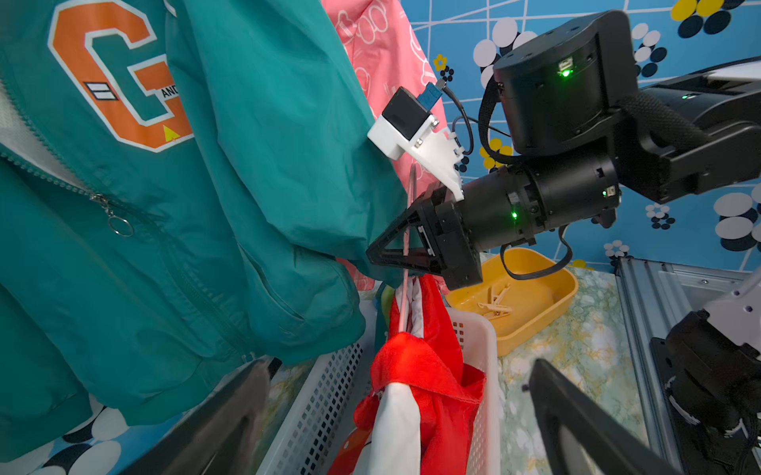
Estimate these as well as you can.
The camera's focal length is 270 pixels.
the green jacket @ (x=268, y=164) z-depth ... 22.2 centimetres
the thin pale rod @ (x=404, y=306) depth along approach from the fingertips ... 14.7 centimetres
fingertip advance needed to reach the white basket @ (x=321, y=403) ... 18.5 centimetres
lateral and vertical fingertip move to the green jacket @ (x=268, y=164) ... 10.4 centimetres to the left / 2.9 centimetres up
the white basket @ (x=321, y=403) left-right relation to gripper ... left
TCP lateral offset to the thin pale rod @ (x=404, y=306) ... 1.2 centimetres to the right
gap fingertips the red jacket @ (x=428, y=361) ... 13.4 centimetres
